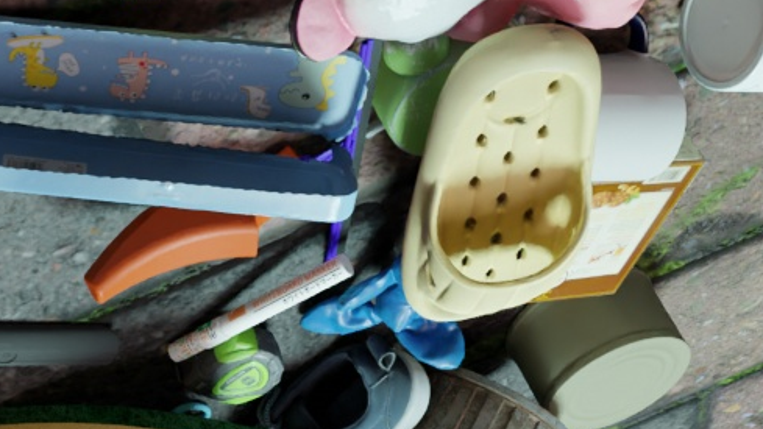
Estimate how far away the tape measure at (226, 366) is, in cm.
101.8
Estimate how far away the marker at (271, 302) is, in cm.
97.0
